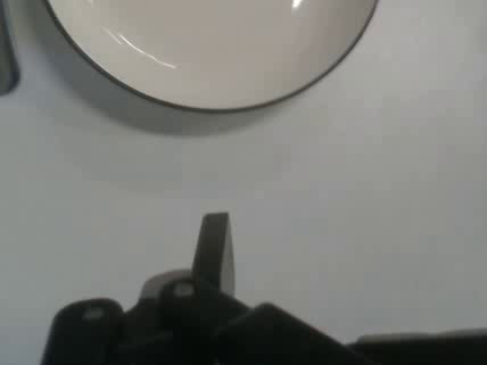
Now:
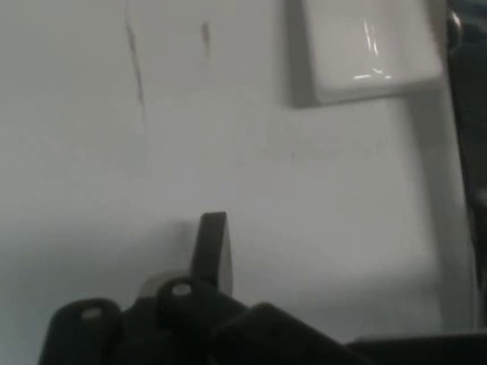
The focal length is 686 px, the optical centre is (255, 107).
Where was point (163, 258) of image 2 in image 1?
out of view
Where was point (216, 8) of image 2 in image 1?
out of view
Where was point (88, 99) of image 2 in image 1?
out of view
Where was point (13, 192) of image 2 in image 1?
out of view
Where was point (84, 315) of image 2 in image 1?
on the gripper
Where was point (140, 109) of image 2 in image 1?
out of view
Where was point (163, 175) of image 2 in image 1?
out of view
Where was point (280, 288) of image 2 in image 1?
out of view
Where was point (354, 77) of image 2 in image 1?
out of view
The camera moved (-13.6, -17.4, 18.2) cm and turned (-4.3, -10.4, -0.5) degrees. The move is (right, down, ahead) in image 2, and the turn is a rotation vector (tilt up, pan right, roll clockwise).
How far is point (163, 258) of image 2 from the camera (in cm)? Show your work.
In image 1: out of view, so can't triangulate
Depth by eye ≈ 21.4 cm
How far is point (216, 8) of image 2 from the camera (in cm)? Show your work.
In image 1: out of view, so can't triangulate
Depth by eye ≈ 21.9 cm
